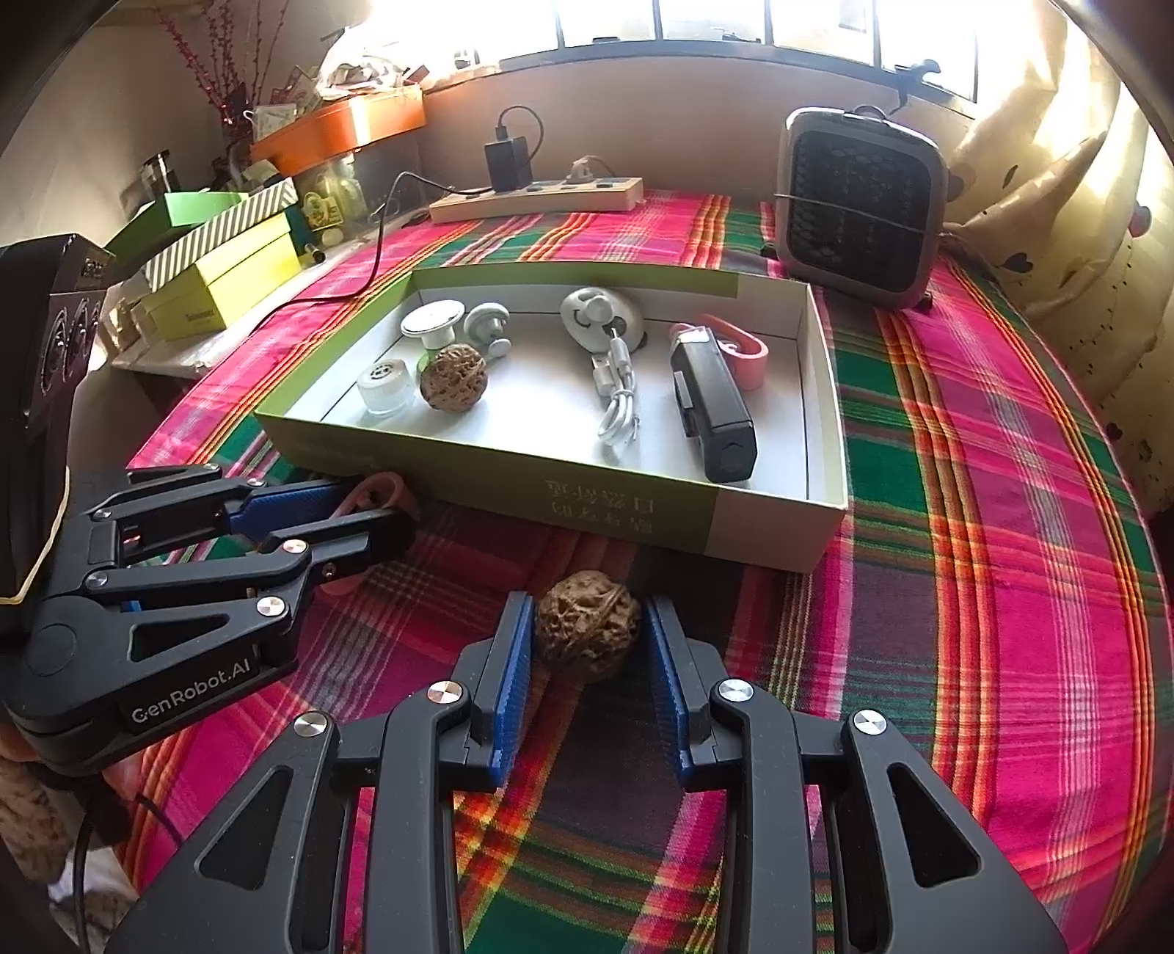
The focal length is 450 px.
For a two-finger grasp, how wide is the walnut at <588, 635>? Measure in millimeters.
approximately 26 millimeters
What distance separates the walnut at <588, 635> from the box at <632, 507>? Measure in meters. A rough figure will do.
approximately 0.04 meters
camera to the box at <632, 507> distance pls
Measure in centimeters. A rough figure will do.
approximately 13 centimeters
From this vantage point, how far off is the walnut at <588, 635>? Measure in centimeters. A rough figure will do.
approximately 11 centimeters
